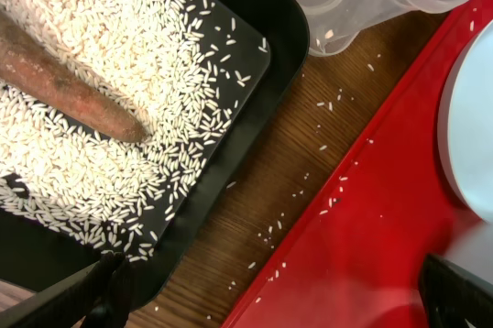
How much more must the gripper move forward for its fingers to be level with the red tray at (353, 250)? Report lengths in millimetres.
Roughly 105 mm ahead of the tips.
how much further forward from the jaw tips to the black tray at (33, 257)
Report lengths in millimetres.
Looks like 45 mm.
Would the gripper have to move left or right to meet the black tray at (33, 257)?
left
Relative to the gripper, is the red tray at (353, 250) on the left? Return a boolean.
False
